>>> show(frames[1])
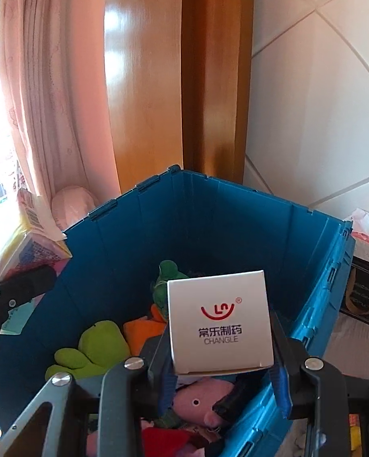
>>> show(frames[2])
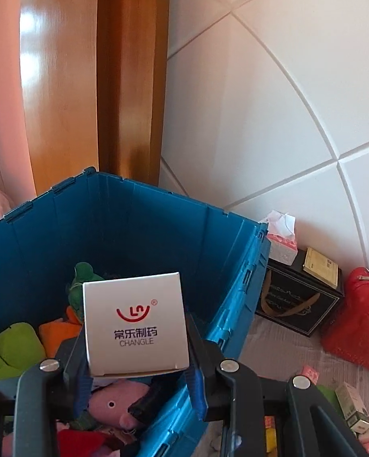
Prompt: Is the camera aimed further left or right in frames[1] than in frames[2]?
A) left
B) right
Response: A) left

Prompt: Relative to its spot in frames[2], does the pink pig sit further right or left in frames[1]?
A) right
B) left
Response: A) right

